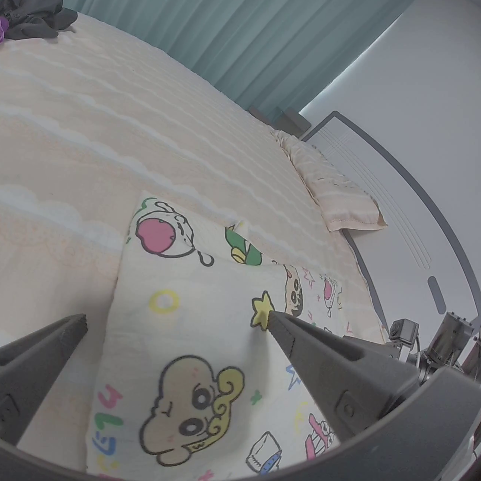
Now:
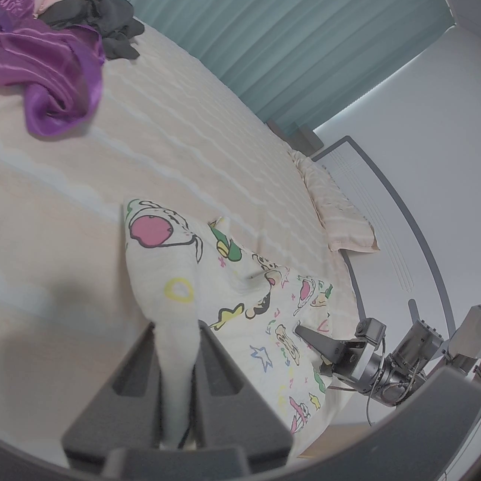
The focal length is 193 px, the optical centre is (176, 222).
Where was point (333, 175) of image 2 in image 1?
[325, 153]
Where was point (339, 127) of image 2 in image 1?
[325, 105]
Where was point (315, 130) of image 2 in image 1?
[300, 112]
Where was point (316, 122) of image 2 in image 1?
[301, 103]
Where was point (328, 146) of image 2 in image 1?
[316, 125]
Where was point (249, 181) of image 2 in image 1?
[183, 134]
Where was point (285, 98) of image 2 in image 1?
[263, 81]
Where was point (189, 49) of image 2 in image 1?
[156, 44]
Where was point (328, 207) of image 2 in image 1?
[320, 182]
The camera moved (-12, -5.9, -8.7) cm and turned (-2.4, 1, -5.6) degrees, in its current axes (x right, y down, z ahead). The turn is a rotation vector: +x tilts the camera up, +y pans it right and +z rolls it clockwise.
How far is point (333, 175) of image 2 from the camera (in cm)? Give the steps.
In image 1: (325, 153)
Lens distortion: too large to triangulate
Estimated depth: about 107.6 cm
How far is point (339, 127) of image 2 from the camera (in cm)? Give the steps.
In image 1: (325, 105)
Lens distortion: too large to triangulate
Estimated depth: about 115.4 cm
